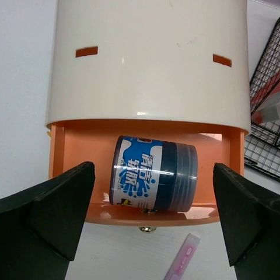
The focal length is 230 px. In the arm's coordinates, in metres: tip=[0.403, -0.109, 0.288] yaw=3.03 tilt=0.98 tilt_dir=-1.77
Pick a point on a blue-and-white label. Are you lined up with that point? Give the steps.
Blue-and-white label: pixel (153, 181)
Going straight down, the gripper lands at: (148, 167)
Offset right in the picture ≈ 0.004 m
Offset up in the picture ≈ -0.011 m
Picture right, in the arm's axes = (cos(yaw), sin(yaw)) = (cos(3.03), sin(3.03)) = (-0.994, 0.111)
Picture up, in the arm's axes = (-sin(yaw), cos(yaw)) = (-0.111, -0.994)
Move = offset right × picture right + offset up × picture up = 0.004 × (-0.994, 0.111) + (-0.011) × (-0.111, -0.994) = (-0.003, 0.011) m
New position = tip + move = (0.403, -0.109) + (-0.003, 0.011) = (0.400, -0.098) m
Distance to move = √((-0.003)² + 0.011²) = 0.011 m
Lined up (within 0.02 m)? 0.011 < 0.02, so yes
